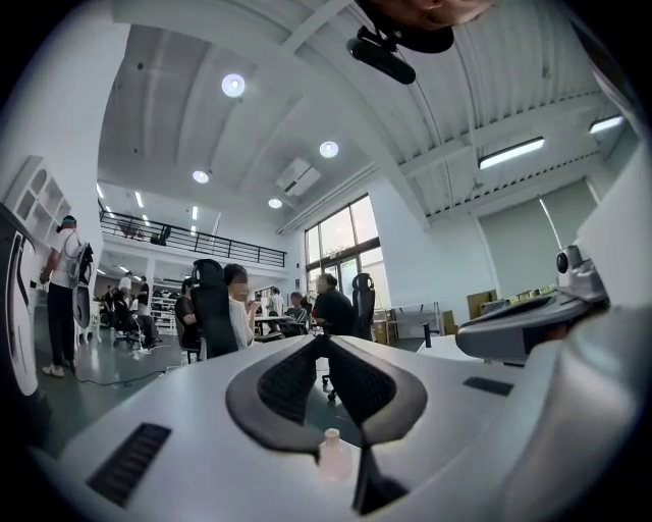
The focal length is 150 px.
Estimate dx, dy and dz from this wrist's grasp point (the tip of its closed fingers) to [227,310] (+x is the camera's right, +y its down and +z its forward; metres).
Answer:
(-0.623, 0.260, 0.746)

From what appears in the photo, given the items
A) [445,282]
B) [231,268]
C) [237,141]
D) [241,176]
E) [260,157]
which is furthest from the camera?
[241,176]

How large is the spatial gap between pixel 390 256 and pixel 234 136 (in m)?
6.183

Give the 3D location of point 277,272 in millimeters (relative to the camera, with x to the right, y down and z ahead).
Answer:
(-2235, 558, 7062)

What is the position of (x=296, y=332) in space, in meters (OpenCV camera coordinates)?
(-0.468, 1.202, 2.410)

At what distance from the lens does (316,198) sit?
6072 mm

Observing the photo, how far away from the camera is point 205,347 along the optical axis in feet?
2.590

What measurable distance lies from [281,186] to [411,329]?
6.231 meters

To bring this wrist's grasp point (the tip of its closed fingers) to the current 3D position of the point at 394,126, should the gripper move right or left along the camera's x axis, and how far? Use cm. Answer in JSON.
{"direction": "right", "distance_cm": 80.9}

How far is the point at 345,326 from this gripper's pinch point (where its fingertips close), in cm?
138.1

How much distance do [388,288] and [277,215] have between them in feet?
20.455

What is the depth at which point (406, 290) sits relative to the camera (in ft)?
11.416

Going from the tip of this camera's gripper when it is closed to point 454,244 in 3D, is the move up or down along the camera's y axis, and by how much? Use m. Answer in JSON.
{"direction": "up", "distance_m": 0.431}

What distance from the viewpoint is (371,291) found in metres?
1.507

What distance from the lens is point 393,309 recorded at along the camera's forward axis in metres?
3.427

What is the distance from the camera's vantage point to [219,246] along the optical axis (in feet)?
17.832

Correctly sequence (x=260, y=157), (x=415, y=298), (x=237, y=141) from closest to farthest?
(x=415, y=298)
(x=237, y=141)
(x=260, y=157)

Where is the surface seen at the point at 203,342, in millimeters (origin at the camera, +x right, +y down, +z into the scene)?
(-825, 551, 811)

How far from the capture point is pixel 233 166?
481.9 centimetres

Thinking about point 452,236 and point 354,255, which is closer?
point 452,236

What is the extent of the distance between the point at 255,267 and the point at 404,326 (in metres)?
5.899

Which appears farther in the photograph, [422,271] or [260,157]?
[260,157]

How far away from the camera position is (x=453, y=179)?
2.163m

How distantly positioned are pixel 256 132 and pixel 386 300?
6.580 meters

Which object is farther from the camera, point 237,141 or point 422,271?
point 237,141

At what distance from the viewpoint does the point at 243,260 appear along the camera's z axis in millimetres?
5935

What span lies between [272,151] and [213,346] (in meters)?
5.949
